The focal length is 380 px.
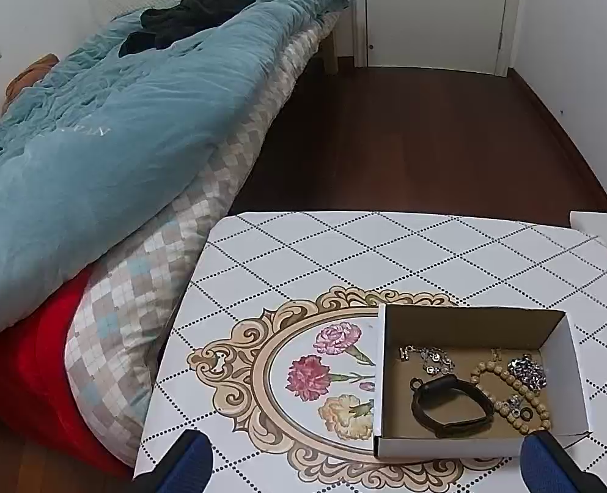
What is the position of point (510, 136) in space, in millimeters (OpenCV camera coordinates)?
(878, -533, 1440)

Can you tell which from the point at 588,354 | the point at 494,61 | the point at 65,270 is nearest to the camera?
the point at 588,354

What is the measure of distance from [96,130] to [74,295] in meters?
0.228

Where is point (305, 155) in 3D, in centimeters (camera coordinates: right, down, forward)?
(-0.1, -36.1, 145.2)

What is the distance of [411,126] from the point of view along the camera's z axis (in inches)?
60.40

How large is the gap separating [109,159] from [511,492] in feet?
1.933

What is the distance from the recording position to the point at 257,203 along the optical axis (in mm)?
1281

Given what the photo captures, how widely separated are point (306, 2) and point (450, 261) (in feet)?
4.095

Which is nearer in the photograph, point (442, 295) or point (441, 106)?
point (442, 295)

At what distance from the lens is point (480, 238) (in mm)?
443

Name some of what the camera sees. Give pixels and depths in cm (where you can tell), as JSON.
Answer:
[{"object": "blue duvet", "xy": [74, 152], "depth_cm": 43.2}, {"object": "open white cardboard box", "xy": [570, 372], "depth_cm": 25.1}, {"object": "wooden bead bracelet", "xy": [517, 402]}, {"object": "silver chain", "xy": [426, 358]}, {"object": "black wristband", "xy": [450, 410], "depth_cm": 29.8}]

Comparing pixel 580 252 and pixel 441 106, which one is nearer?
pixel 580 252

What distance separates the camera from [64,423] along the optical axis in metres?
0.412

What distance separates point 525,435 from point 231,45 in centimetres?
92.5

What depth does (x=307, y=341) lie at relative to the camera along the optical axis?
0.377 m

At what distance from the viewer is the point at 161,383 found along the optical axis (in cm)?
36.7

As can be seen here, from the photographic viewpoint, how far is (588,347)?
0.313 metres

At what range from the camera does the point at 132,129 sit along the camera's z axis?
481mm
